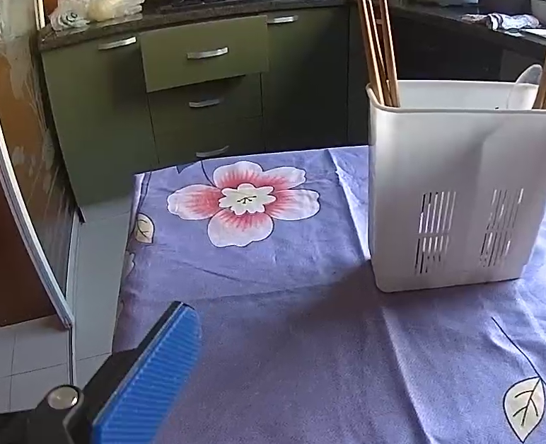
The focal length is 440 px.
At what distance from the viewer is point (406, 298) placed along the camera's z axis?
0.334m

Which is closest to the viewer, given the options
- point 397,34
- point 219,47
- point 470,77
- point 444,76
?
point 470,77

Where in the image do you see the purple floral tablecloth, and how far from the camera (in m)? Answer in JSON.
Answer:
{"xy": [312, 360], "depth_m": 0.297}

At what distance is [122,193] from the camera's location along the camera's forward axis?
1.835 m

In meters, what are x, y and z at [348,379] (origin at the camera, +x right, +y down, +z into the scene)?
(0.047, 0.107, 0.279)

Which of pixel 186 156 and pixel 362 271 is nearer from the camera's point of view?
pixel 362 271

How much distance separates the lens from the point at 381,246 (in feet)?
1.032

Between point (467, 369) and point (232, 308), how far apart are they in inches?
7.34

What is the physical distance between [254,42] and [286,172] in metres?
1.187

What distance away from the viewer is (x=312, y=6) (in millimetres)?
1612

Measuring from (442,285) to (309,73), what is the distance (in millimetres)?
1584

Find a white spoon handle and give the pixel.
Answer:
(525, 83)

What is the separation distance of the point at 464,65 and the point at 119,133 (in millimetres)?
1306

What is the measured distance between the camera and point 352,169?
52.1cm

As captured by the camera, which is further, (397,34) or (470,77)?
(397,34)

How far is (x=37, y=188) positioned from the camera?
1.310 m

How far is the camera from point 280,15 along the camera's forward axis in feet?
5.238

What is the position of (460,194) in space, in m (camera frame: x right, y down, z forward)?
(0.129, -0.018, 0.281)

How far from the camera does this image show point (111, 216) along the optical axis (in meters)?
1.875
